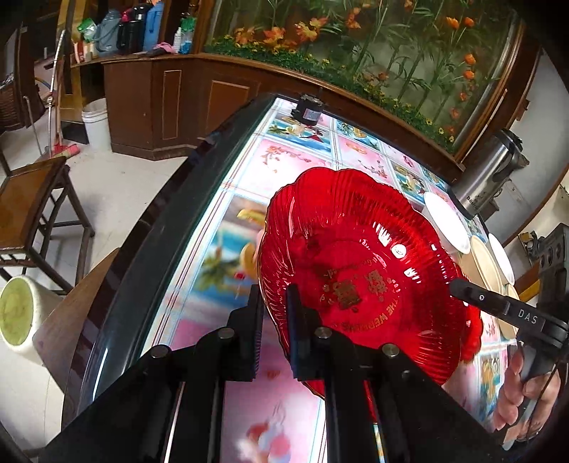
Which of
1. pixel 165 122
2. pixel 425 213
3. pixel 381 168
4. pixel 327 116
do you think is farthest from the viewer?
pixel 165 122

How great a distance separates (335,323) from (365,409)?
0.385ft

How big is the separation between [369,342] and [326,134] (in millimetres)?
421

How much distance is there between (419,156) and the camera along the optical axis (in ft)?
3.776

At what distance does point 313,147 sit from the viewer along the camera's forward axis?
0.374 m

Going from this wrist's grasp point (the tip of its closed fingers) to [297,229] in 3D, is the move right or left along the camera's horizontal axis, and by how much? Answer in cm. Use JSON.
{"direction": "right", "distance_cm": 2.1}

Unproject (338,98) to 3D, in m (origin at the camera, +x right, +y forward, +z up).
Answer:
(0.356, 1.004, 0.743)

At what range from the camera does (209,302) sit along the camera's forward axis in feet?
0.552

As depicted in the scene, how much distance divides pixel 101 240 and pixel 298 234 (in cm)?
114.1

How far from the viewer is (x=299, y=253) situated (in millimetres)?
184

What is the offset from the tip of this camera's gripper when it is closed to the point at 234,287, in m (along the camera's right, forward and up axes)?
(-0.033, 0.052, -0.012)

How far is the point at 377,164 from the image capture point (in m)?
0.426

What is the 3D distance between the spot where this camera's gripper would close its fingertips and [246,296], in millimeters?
58

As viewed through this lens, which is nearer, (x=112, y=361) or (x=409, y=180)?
(x=112, y=361)

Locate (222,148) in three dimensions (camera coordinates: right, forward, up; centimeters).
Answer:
(-7.5, 29.6, 12.3)

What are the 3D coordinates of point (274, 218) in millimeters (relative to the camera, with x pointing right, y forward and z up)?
(0, 165, 11)

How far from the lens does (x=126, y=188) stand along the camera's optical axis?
3.647 feet

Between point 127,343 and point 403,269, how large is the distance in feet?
0.857

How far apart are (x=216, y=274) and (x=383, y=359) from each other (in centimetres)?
15.2

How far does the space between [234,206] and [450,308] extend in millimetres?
252

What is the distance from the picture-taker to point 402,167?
1.539 feet

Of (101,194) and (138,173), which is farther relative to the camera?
(138,173)

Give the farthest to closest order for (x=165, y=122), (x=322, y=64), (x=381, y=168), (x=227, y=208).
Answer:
1. (x=165, y=122)
2. (x=322, y=64)
3. (x=381, y=168)
4. (x=227, y=208)

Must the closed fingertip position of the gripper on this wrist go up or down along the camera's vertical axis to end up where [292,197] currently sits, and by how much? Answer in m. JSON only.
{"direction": "up", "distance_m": 0.065}

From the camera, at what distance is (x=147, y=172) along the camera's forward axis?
1.228 metres

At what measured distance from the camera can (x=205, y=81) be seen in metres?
1.010

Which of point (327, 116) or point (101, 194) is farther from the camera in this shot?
point (101, 194)
